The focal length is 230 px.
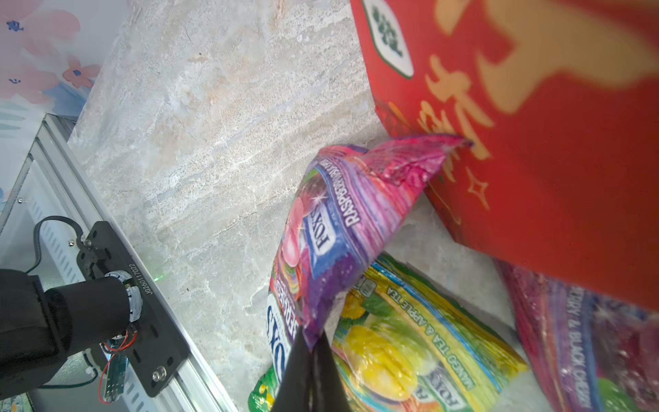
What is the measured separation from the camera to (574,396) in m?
0.120

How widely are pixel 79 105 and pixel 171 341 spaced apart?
0.393m

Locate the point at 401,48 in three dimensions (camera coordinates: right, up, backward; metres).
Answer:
(0.030, 0.049, -0.076)

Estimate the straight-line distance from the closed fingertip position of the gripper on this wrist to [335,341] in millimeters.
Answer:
68

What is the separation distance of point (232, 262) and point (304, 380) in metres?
0.178

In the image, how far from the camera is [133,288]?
0.837ft

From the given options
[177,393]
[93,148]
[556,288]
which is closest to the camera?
[556,288]

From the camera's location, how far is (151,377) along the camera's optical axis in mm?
247

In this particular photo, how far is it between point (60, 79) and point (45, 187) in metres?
0.154

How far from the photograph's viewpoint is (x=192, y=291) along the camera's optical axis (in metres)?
0.244

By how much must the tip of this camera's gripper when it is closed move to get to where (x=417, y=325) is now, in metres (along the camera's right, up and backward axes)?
(0.068, -0.020, -0.051)

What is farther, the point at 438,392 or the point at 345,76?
the point at 345,76

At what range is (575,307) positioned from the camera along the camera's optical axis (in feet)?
0.381

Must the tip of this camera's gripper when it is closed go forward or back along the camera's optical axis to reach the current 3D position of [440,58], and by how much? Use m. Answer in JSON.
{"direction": "back", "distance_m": 0.036}

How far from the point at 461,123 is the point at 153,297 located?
1.041ft

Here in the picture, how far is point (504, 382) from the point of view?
13.3cm

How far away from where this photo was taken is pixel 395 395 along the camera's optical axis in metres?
0.147

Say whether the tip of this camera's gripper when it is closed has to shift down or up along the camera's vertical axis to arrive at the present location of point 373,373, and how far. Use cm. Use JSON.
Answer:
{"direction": "down", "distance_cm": 5.0}

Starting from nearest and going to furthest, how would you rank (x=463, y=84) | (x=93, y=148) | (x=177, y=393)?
(x=463, y=84) → (x=177, y=393) → (x=93, y=148)

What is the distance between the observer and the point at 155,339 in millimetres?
248

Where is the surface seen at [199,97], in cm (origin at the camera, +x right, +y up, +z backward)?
(-12.0, 11.0, -24.8)

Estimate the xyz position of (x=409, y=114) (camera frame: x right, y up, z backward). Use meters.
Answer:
(0.045, 0.039, -0.105)

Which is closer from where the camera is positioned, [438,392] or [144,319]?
[438,392]

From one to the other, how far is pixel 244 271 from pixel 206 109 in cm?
16.3

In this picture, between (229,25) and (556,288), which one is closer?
(556,288)

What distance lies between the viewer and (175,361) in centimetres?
23.8

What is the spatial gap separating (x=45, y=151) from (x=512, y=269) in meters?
0.582
